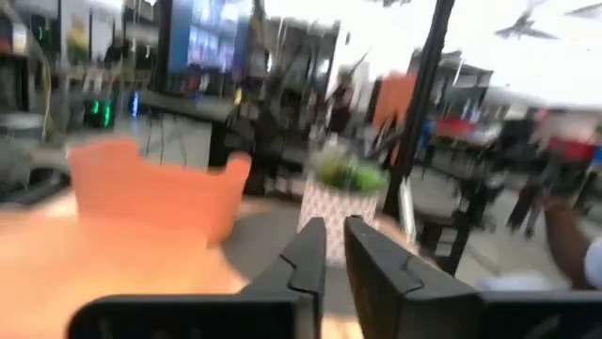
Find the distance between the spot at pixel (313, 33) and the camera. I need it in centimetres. ~433 cm.
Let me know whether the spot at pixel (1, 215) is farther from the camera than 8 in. Yep.
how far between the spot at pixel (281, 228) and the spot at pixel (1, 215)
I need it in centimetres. ~41 cm.
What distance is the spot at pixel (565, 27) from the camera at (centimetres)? ~360 cm.
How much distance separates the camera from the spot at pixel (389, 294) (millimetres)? ~64 mm.
